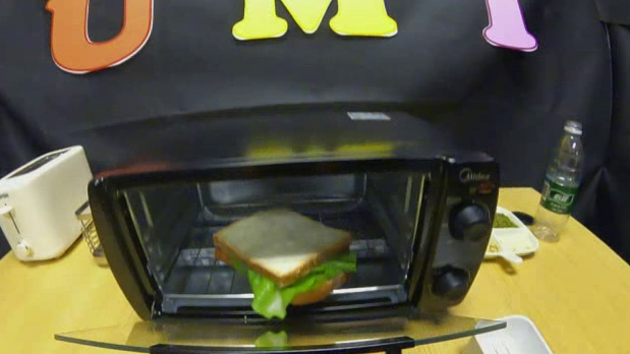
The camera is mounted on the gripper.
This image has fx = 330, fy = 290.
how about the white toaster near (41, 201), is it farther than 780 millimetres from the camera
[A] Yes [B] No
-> [B] No
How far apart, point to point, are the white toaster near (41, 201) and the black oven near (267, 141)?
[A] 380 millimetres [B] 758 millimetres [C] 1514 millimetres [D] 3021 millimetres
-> [A] 380 millimetres
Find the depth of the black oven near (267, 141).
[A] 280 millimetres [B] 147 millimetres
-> [A] 280 millimetres
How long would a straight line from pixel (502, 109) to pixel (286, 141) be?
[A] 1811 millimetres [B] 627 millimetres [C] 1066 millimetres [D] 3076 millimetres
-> [B] 627 millimetres
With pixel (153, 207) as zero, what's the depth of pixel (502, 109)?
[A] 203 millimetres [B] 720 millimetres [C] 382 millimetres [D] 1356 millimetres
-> [C] 382 millimetres
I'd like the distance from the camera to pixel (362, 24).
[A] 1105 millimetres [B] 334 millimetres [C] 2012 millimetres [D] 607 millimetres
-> [D] 607 millimetres
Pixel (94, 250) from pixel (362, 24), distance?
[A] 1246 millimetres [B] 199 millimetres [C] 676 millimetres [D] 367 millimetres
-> [C] 676 millimetres
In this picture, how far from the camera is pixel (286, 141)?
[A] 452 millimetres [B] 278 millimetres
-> [B] 278 millimetres
